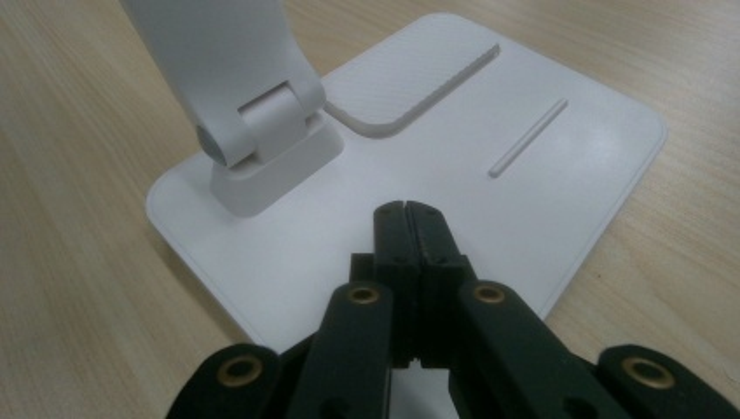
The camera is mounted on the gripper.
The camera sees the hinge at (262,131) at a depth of 10.8 cm.
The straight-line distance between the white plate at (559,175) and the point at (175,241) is 12.9 cm.
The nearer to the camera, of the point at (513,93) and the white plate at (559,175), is the white plate at (559,175).
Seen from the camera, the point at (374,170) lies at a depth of 13.2 cm.
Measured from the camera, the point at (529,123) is 14.7 cm away.
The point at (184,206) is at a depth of 12.2 cm.
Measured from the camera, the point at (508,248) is 11.6 cm away.
